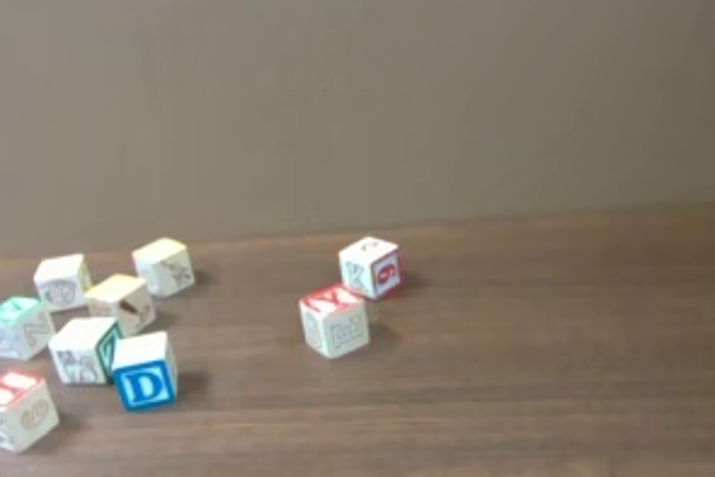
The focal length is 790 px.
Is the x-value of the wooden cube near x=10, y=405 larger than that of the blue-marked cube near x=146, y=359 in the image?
no
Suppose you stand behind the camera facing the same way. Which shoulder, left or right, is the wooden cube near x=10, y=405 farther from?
right
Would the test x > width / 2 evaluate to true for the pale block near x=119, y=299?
no
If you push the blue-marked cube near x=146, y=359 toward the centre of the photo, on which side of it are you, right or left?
left
